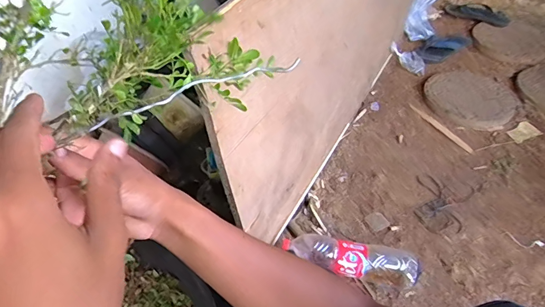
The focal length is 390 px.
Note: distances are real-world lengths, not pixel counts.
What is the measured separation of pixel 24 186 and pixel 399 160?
3.670ft

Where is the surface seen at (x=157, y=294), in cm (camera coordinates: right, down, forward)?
(-12.8, 15.7, 43.7)

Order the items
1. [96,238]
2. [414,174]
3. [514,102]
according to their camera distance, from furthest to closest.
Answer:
[514,102]
[414,174]
[96,238]

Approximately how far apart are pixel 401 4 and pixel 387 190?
2.879ft

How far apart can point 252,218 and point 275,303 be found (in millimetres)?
456

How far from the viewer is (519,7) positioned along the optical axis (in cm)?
176.8

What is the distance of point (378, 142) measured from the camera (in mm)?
1226

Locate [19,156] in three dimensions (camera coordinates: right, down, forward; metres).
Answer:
(-0.121, 0.001, 0.187)

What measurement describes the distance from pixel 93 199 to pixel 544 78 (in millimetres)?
1625

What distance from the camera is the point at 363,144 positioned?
1.237 m

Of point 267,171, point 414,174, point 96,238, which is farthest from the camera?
point 414,174

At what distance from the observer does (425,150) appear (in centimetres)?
120.6

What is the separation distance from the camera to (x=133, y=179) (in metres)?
0.322

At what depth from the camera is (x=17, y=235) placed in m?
0.169

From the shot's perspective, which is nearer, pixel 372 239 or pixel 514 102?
pixel 372 239

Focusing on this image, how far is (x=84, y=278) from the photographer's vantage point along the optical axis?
0.180 metres

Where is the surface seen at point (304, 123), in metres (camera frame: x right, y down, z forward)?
(0.080, -0.075, 0.967)

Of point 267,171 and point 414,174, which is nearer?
point 267,171

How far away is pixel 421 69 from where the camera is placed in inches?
58.83

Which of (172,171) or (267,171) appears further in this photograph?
(172,171)

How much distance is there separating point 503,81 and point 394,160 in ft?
1.896

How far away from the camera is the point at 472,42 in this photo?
159.9 centimetres

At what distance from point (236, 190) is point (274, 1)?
35.4cm
